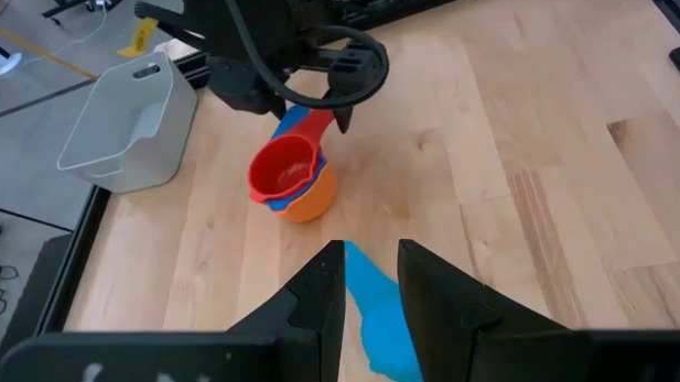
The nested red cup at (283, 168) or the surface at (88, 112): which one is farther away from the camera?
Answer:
the surface at (88, 112)
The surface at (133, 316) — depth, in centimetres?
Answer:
about 40.7 centimetres
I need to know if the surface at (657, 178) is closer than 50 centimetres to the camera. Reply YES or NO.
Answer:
YES
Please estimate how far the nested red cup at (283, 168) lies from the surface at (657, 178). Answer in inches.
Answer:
about 12.8 inches
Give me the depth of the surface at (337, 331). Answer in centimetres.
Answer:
about 8.0 centimetres
